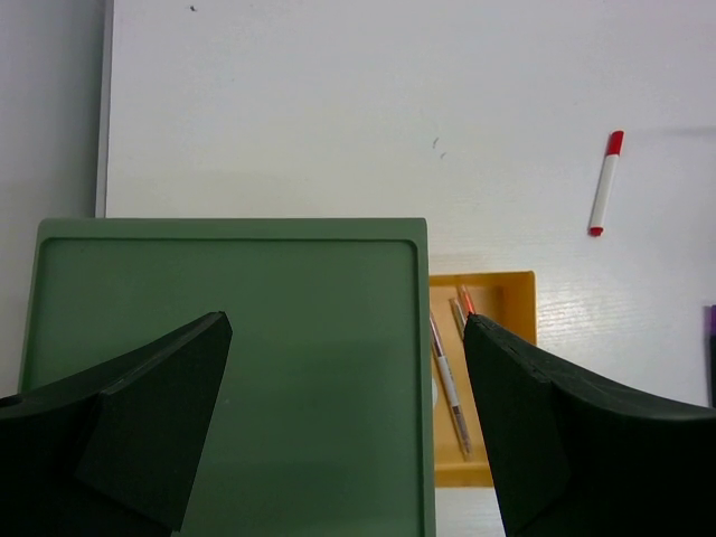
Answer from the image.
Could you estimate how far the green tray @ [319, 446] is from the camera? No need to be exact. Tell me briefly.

In this image, the depth of the green tray @ [319, 446] is roughly 211 millimeters.

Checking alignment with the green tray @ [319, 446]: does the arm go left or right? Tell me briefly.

Measured against the claw, the green tray @ [319, 446] lies left.

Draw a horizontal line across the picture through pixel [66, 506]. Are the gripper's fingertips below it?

No.

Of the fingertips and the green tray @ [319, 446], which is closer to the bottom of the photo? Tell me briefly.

The green tray @ [319, 446] is closer to the bottom edge than the fingertips.

